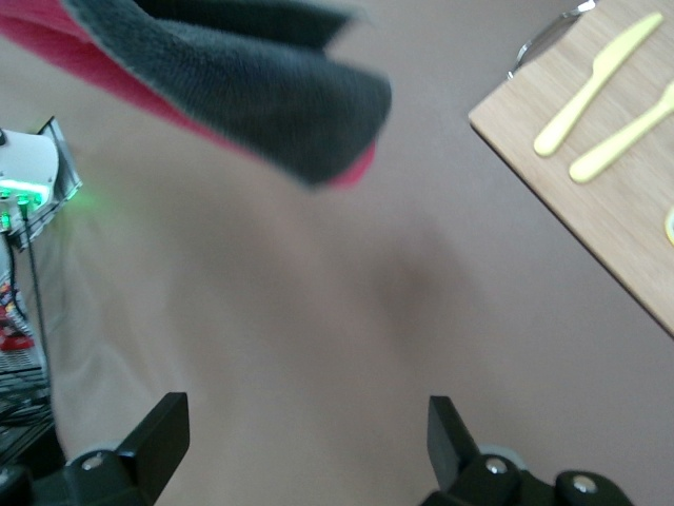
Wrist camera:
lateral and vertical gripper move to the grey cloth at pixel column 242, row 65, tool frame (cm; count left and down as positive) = (3.3, -14.2)
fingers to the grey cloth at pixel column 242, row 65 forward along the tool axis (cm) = 3.8
